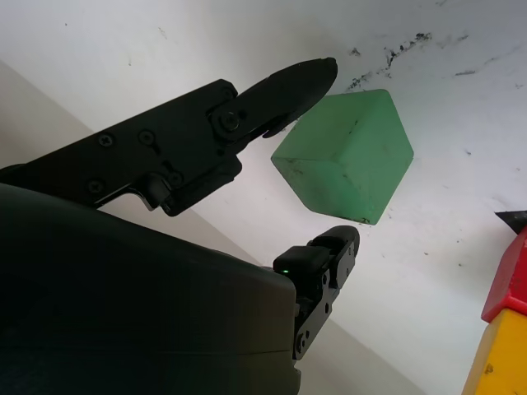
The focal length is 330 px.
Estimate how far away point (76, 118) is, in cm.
64.3
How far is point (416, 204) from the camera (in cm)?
21.5
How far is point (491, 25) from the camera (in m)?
0.11
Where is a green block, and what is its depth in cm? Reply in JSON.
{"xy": [346, 155], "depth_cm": 14.1}
